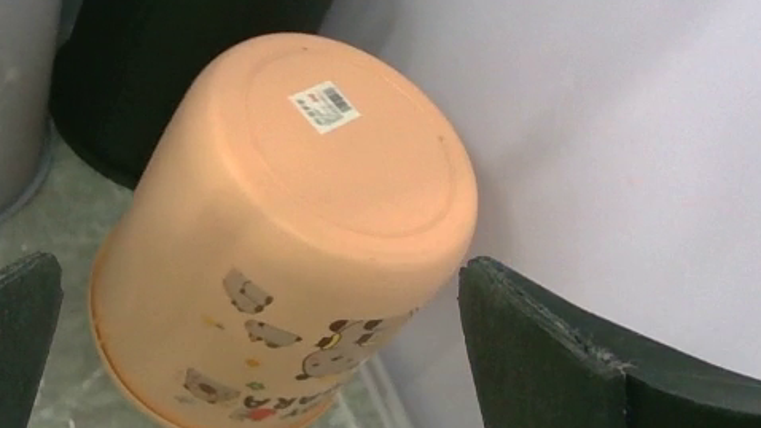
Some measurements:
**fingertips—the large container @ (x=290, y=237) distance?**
22.7 cm

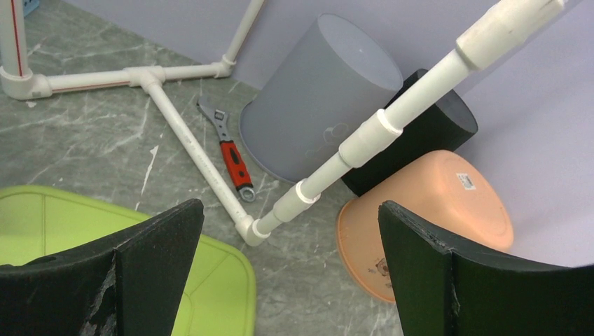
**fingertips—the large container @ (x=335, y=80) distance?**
37.3 cm

